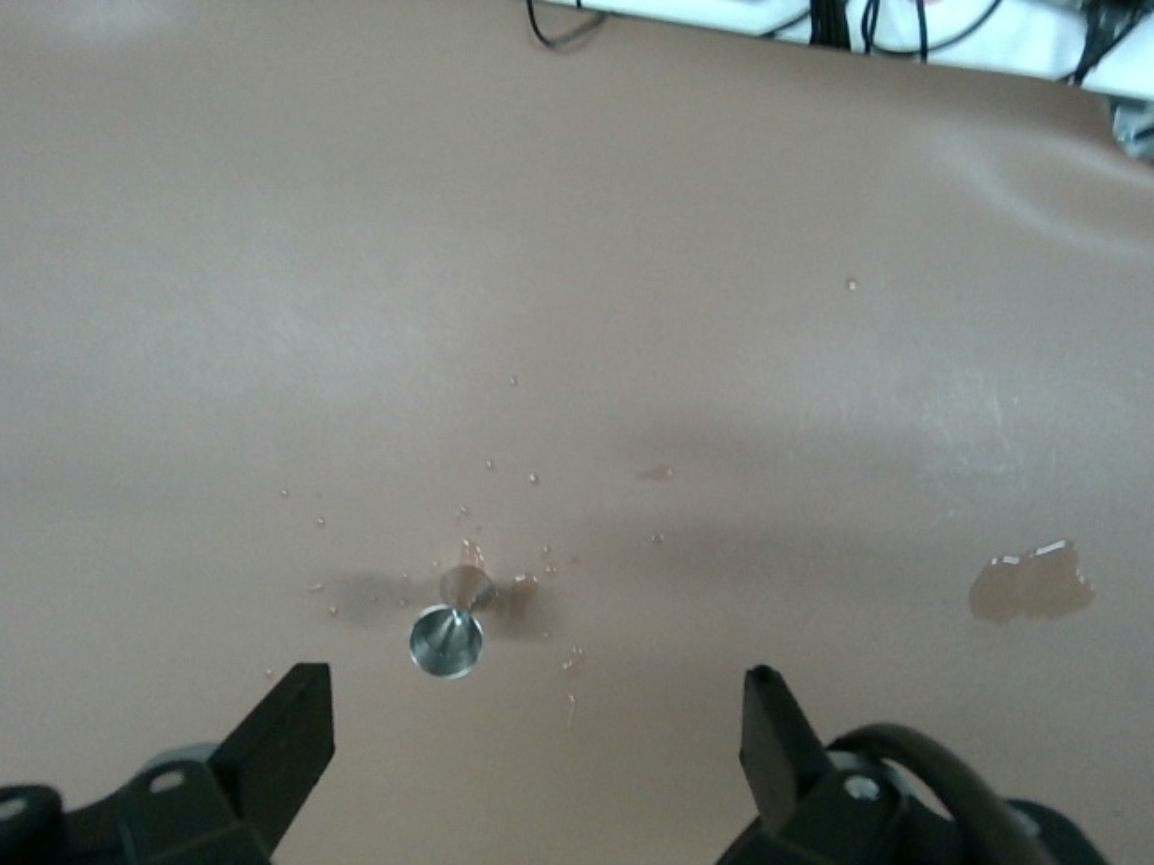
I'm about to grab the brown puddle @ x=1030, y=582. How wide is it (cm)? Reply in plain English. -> The physical width of the brown puddle @ x=1030, y=582 comes out to 6.0 centimeters.
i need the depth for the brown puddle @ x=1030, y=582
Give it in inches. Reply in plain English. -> The distance from the camera to the brown puddle @ x=1030, y=582 is 23.5 inches.
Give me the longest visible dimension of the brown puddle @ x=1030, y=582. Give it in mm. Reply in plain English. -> Taking its longest dimension, the brown puddle @ x=1030, y=582 measures about 103 millimeters.
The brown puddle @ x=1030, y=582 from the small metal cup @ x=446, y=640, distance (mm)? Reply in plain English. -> As the crow flies, the brown puddle @ x=1030, y=582 to the small metal cup @ x=446, y=640 is 496 millimeters.
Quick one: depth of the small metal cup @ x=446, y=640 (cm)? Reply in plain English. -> Along the camera's viewing axis, the small metal cup @ x=446, y=640 is 45.5 centimeters out.
